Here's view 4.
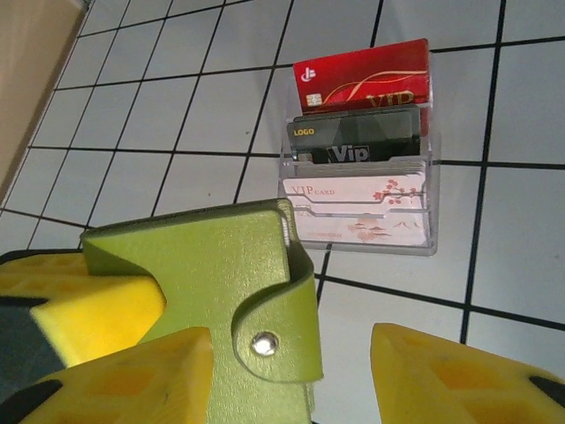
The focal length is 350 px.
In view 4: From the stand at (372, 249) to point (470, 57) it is 6.7 in.
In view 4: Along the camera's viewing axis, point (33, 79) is 23.5 in out.
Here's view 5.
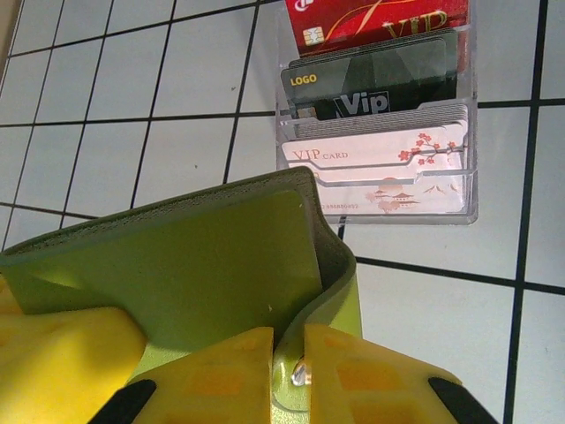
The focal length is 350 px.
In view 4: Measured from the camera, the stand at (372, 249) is 10.1 in away.
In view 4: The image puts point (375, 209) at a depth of 9.1 in.
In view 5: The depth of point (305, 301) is 3.6 in.
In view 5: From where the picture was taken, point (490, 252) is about 7.4 in away.
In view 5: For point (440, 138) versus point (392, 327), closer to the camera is point (440, 138).
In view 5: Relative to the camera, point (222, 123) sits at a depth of 11.3 in.
